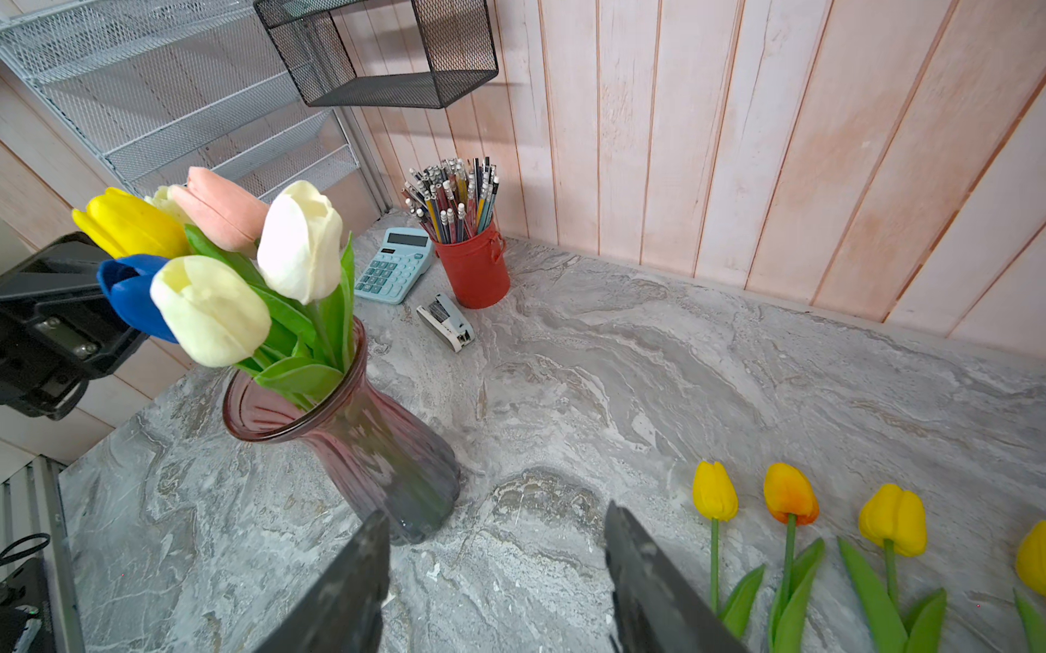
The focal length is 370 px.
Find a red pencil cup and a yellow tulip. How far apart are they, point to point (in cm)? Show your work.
Red pencil cup: at (474, 259), depth ≈ 50.7 cm
Yellow tulip: at (891, 513), depth ≈ 26.6 cm
Offset in the image plane ≈ 38.6 cm
Depth offset = 50.7 - 26.6 = 24.1 cm
Straight-line distance = √(offset in the image plane² + depth offset²) = √(38.6² + 24.1²) = 45.5 cm
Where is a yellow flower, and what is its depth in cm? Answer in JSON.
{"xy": [713, 488], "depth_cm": 30.5}
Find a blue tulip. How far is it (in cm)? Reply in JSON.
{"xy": [125, 275], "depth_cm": 16.3}
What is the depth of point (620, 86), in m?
0.44
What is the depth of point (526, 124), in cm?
55.4
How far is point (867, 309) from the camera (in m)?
0.41
